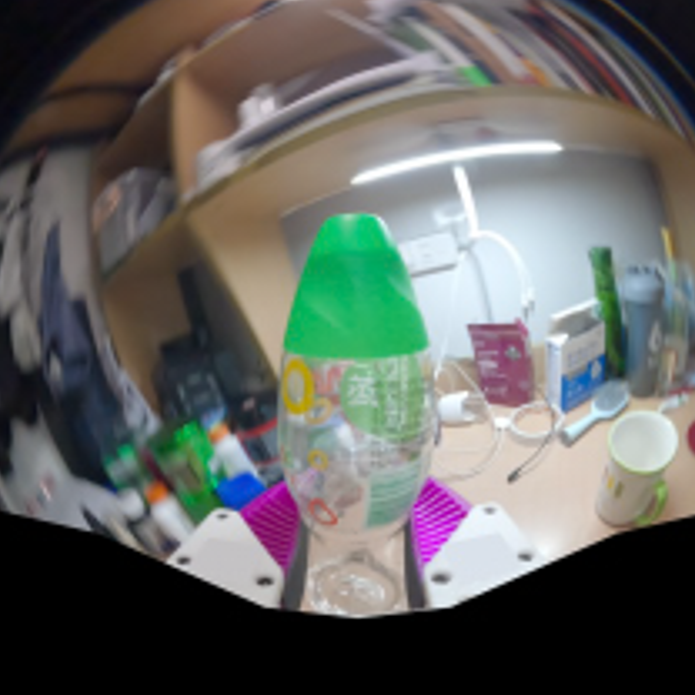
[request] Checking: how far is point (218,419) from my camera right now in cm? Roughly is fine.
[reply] 47 cm, roughly.
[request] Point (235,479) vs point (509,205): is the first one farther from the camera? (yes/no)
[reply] no
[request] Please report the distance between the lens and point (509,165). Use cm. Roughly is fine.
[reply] It's about 48 cm away.
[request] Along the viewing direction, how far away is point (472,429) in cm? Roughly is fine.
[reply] 45 cm from the camera.
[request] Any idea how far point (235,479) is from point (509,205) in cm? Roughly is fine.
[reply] About 73 cm.
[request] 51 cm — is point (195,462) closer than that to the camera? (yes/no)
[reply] yes
